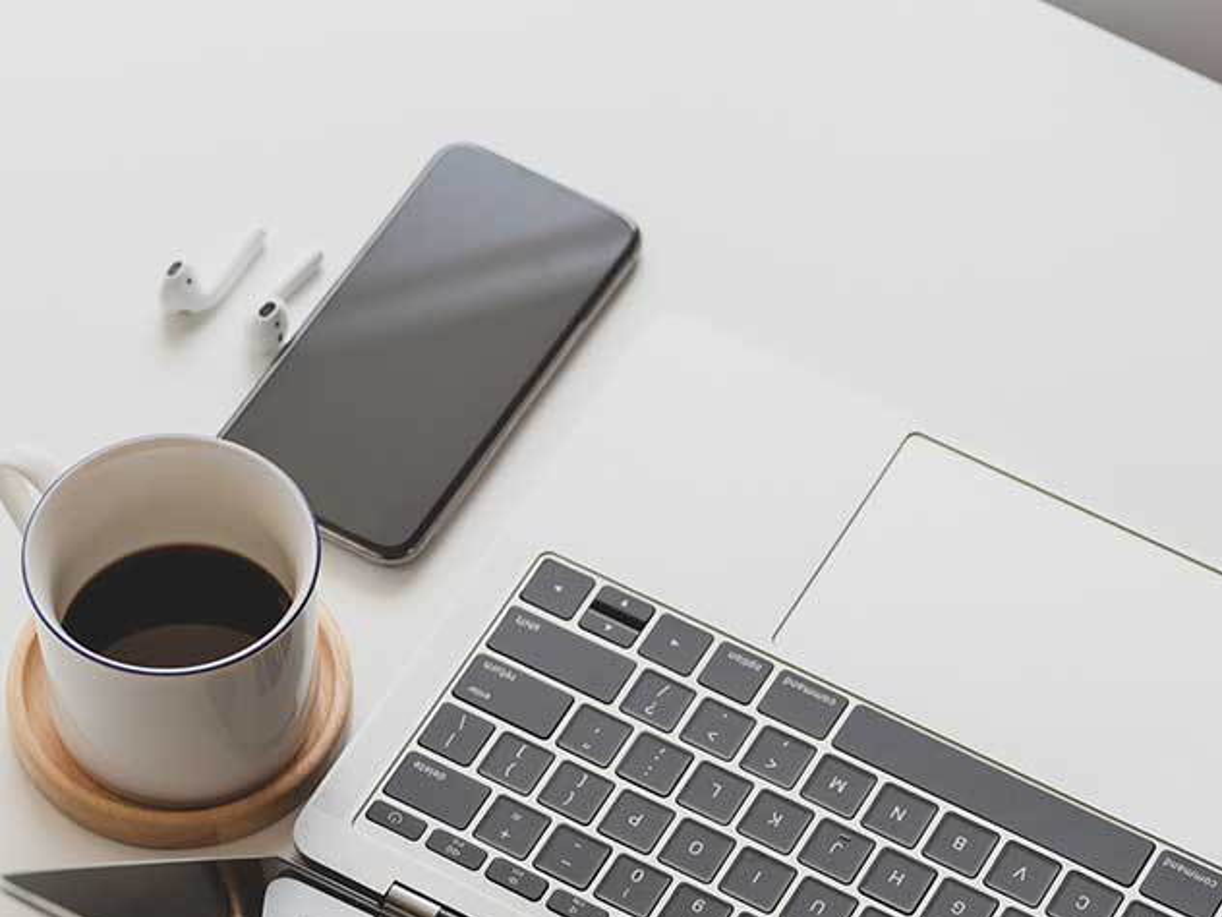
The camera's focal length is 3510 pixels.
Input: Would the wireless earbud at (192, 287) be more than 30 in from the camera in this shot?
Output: yes
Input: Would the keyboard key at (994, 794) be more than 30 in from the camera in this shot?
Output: yes
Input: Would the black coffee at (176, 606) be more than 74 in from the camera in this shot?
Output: no
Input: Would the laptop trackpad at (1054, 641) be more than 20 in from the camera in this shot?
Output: yes
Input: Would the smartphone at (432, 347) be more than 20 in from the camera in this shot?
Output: yes
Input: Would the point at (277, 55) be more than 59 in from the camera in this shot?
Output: no
